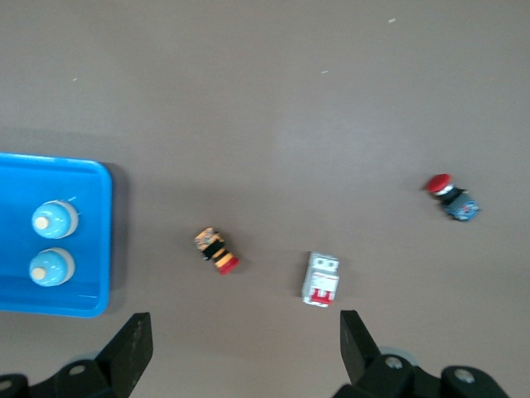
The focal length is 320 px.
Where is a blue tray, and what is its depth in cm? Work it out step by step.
Position in the image: (31, 180)
Edges: (53, 314), (56, 158)
Size in the image = √((56 - 53)² + (314 - 158)²) = 156 px
Real size ≈ 26.1 cm
Distance from the camera = focal length · real size / size in the image = 320 · 26.1 / 156 = 53.5 cm
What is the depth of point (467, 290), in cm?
53.6
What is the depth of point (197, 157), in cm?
52.7
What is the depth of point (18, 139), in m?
0.533
